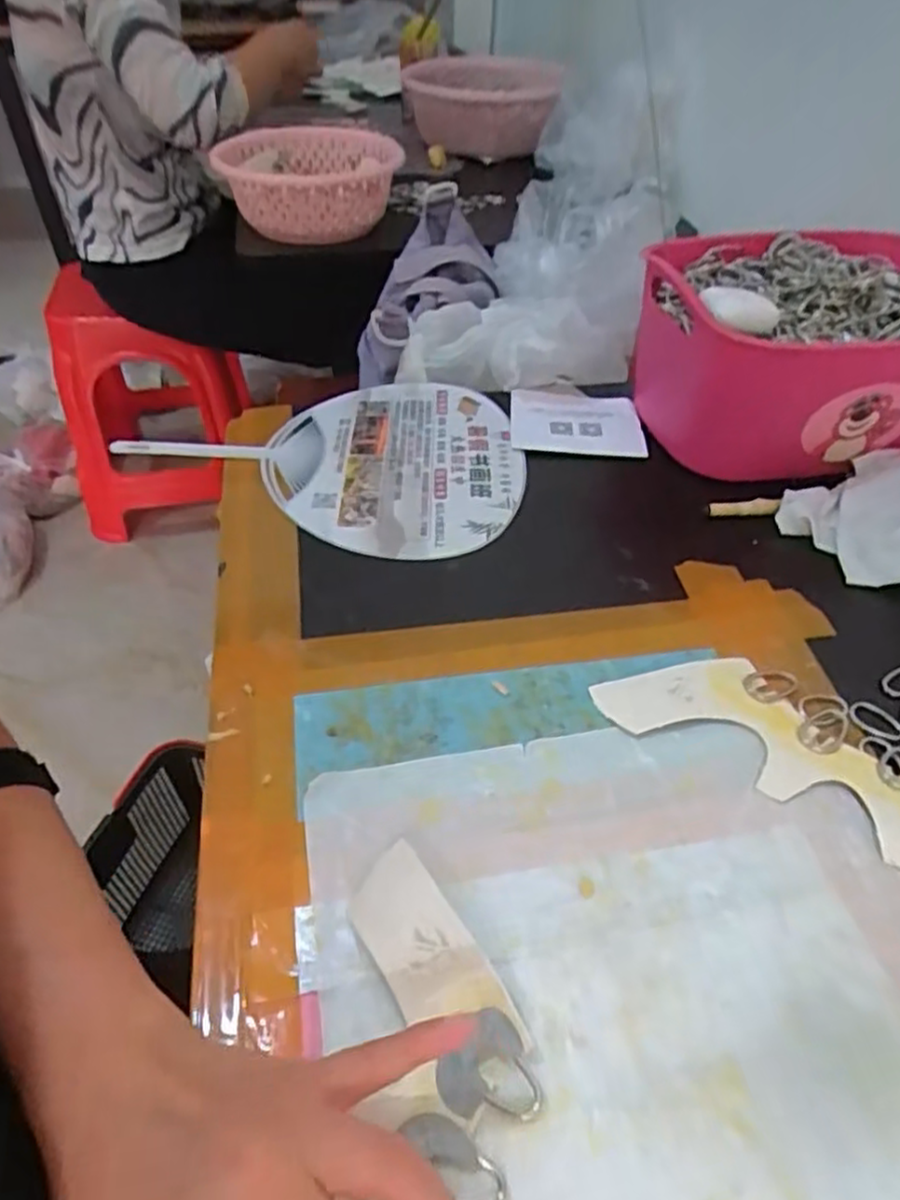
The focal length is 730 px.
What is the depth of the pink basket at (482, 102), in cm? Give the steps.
Opposite edges: (402, 84), (563, 84)
True span: about 24.4 cm
Span in pixels = 563 - 402 = 161 px
Distance from the camera = focal length * true span / span in pixels = 730 * 24.4 / 161 = 110.6 cm
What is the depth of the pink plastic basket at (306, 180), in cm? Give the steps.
Opposite edges: (209, 161), (405, 161)
True span: about 24.6 cm
Span in pixels = 405 - 209 = 196 px
Distance from the camera = focal length * true span / span in pixels = 730 * 24.6 / 196 = 91.6 cm
